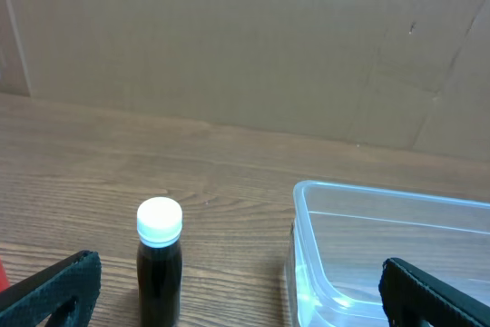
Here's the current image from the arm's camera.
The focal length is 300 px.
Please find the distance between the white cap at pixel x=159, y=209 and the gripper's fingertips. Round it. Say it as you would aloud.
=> Four inches
